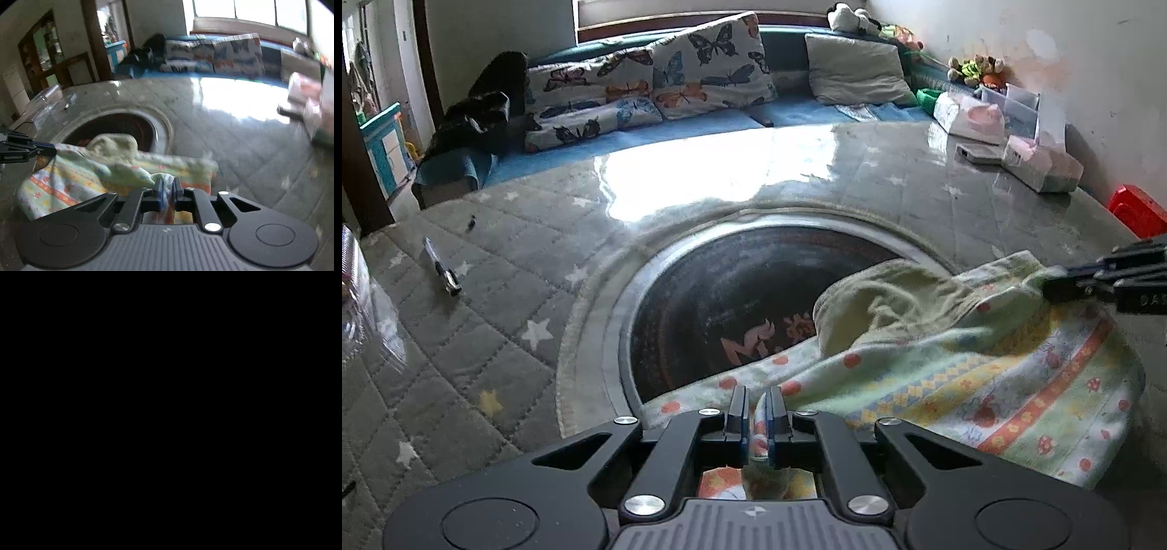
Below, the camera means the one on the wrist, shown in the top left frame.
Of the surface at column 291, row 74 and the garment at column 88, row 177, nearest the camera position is the garment at column 88, row 177.
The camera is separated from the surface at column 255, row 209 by 68 millimeters.
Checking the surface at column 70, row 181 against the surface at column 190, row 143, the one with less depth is the surface at column 70, row 181.
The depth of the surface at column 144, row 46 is 1634 millimeters.
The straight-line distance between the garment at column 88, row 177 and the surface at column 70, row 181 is 27 millimeters.
